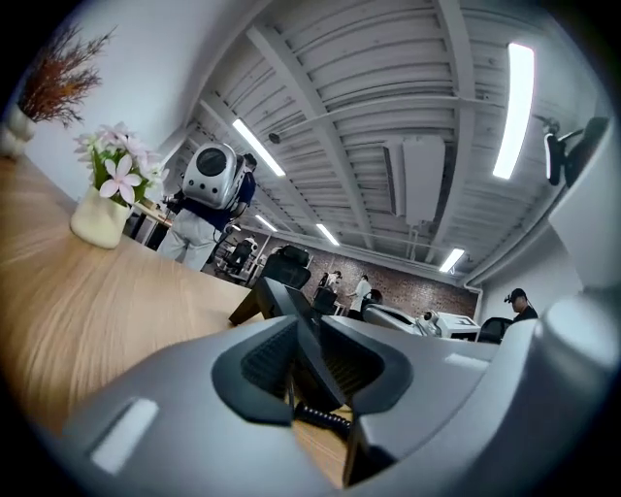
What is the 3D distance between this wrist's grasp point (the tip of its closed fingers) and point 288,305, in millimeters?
105

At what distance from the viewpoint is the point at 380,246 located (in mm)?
4111

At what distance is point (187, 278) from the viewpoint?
283 mm

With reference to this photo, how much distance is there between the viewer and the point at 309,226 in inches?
203.60

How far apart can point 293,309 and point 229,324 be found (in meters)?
0.12

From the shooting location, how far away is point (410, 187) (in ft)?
5.76

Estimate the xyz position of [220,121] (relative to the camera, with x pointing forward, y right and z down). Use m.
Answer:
(2.103, -1.750, -2.481)

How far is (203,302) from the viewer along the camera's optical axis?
0.763 ft

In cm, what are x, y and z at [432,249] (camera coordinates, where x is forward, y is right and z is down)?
(274.4, 278.0, 6.9)

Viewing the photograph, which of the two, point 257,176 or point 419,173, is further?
point 257,176

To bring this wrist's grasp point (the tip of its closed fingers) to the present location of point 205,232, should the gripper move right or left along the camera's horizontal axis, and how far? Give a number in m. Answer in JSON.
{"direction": "left", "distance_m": 0.751}

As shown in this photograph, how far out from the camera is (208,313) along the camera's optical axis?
0.21 metres

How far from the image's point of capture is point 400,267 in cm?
384.2

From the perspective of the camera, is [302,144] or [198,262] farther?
[302,144]

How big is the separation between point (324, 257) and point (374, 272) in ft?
5.82

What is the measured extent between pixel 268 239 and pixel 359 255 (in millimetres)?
3372

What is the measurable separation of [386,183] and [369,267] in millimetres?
2769

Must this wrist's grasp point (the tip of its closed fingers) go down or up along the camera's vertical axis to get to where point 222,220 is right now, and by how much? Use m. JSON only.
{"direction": "up", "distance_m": 0.252}

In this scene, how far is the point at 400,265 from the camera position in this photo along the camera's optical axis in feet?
12.66

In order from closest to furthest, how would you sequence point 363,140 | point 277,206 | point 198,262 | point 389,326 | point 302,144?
point 389,326 < point 198,262 < point 363,140 < point 302,144 < point 277,206

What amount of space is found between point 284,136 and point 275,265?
2350mm

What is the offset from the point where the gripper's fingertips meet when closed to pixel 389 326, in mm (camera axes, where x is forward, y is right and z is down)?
(84, 116, 70)

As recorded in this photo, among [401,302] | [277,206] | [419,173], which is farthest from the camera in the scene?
[277,206]

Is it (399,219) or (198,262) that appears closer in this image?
(198,262)

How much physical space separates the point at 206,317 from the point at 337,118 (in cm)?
243.5

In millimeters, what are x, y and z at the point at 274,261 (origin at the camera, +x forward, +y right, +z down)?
(1494, -365, 153)

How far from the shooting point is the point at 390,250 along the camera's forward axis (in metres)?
4.04
